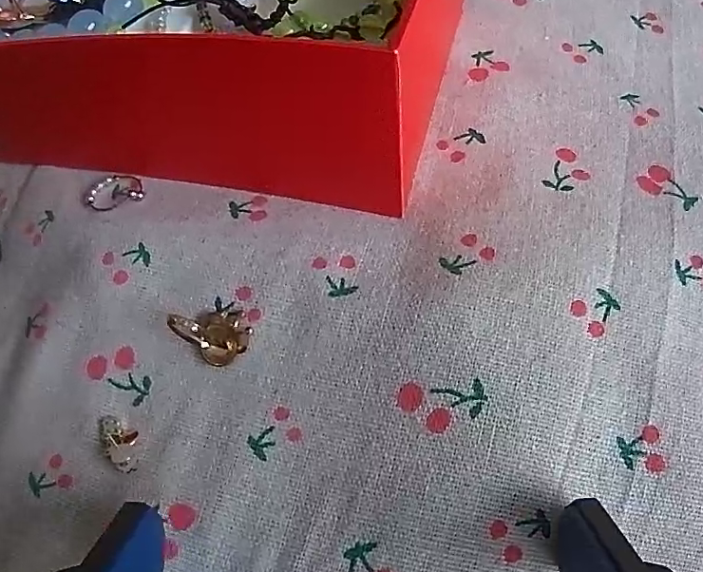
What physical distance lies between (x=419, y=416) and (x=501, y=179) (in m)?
0.07

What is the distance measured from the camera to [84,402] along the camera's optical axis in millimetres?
134

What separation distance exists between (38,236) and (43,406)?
5.4 centimetres

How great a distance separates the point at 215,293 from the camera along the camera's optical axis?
14.2cm

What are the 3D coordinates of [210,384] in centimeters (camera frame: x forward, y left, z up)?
(13.3, 3.3, -2.3)

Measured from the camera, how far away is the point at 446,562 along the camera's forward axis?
0.357 ft

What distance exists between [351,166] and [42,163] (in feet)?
0.35

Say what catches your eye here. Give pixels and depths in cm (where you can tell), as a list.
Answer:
- tiny gold stud (120, 441): 12.8 cm
- gold knot earring (212, 335): 13.7 cm
- small silver hoop earring (114, 191)
- open red cardboard box (168, 117): 13.4 cm

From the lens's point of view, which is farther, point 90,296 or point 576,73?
point 576,73

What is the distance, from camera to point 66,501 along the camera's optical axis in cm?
12.2

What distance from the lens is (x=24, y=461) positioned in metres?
0.13

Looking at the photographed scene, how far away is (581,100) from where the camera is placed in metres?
0.16

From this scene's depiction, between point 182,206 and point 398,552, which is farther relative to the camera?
point 182,206

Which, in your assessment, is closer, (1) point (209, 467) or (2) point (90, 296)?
(1) point (209, 467)

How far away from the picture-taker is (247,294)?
0.463 ft

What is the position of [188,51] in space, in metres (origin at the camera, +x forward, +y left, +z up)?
(0.112, 0.034, 0.049)

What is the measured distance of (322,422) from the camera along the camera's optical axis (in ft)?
0.41

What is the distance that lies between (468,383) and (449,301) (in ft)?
0.07
